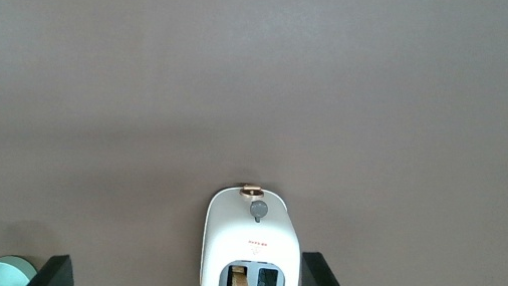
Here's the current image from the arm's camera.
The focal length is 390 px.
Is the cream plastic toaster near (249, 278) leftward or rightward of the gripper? Right!
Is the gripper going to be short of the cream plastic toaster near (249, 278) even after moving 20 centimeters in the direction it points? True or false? True.
